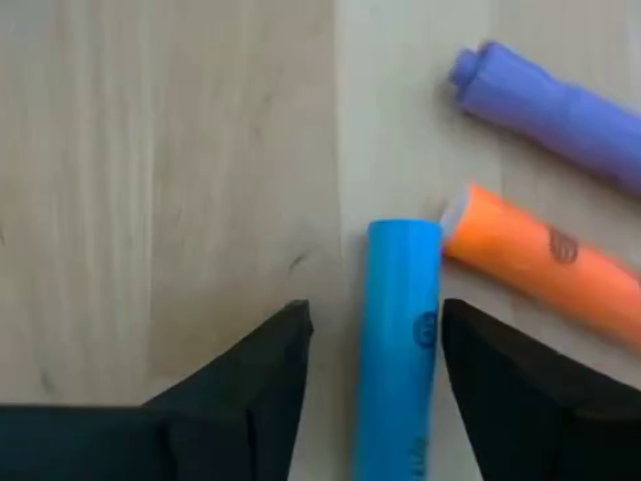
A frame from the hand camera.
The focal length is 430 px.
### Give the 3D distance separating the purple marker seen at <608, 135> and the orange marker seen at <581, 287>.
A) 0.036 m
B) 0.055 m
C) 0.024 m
A

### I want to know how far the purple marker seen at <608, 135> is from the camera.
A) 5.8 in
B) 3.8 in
B

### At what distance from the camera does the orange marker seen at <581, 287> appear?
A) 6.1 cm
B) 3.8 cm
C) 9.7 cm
C

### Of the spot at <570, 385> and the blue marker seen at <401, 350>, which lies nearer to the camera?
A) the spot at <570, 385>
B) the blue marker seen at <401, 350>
A

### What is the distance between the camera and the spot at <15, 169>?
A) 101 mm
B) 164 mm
A

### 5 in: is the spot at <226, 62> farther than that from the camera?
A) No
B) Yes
A

